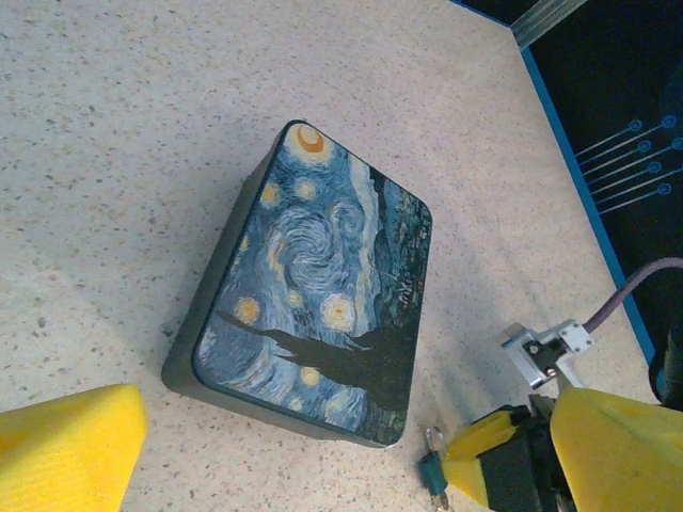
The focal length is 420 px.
Q: Is the padlock at x=432, y=472 in front of point x=121, y=374, as seen from the camera?
A) Yes
B) No
A: B) No
Q: Is point x=427, y=129 in front of the tin at x=315, y=293, as seen from the camera?
A) Yes
B) No
A: B) No
Q: Is point x=649, y=84 in front of point x=315, y=150, as seen from the camera?
A) Yes
B) No
A: B) No
Q: Is point x=658, y=77 in front of point x=154, y=218, as seen from the camera?
A) Yes
B) No
A: B) No
